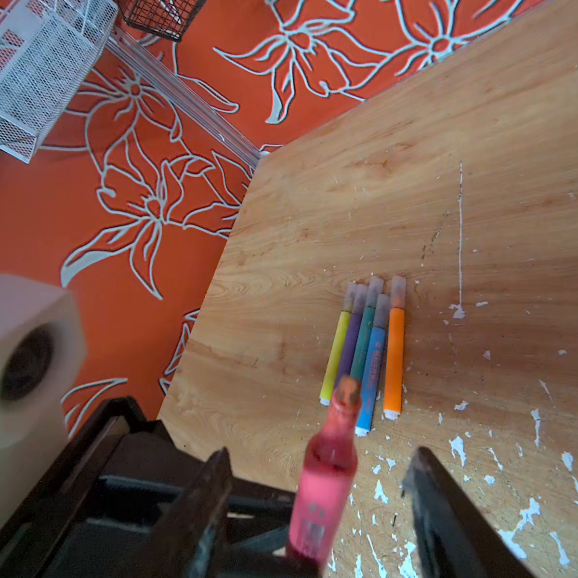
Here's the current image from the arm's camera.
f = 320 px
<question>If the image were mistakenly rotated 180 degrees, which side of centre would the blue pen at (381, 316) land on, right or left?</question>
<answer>left</answer>
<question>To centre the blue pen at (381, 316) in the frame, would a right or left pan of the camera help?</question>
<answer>right</answer>
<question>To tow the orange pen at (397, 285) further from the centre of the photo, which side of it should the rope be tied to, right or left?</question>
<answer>right</answer>
